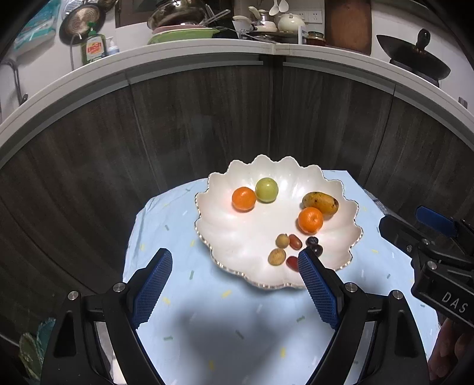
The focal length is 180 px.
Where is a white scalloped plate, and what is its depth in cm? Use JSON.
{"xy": [225, 233], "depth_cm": 31.0}
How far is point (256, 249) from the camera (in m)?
0.293
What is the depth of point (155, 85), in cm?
29.7
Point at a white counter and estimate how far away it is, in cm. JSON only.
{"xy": [207, 50], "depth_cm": 29.9}
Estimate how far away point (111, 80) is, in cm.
22.8
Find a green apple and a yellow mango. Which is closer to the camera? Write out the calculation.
Green apple: pixel (266, 189), depth ~ 34.6 cm
Yellow mango: pixel (320, 202), depth ~ 29.6 cm
Depths: 29.6 < 34.6
Closer: yellow mango
